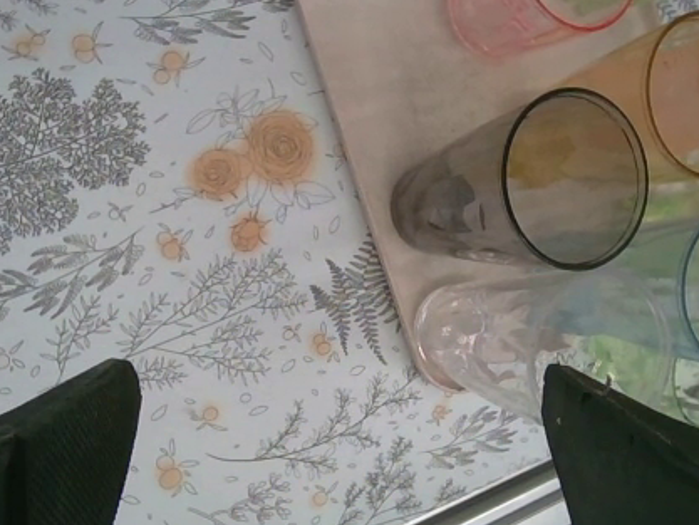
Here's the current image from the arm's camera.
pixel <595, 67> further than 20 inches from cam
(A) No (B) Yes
(A) No
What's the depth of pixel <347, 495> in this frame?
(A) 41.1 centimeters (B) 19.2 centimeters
(A) 41.1 centimeters
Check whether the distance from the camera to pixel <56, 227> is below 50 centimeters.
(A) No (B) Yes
(B) Yes
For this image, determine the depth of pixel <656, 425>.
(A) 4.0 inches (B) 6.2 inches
(A) 4.0 inches
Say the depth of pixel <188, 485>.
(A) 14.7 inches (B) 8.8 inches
(A) 14.7 inches
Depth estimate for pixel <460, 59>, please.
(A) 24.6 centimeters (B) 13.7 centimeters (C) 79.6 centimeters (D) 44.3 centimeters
(D) 44.3 centimeters
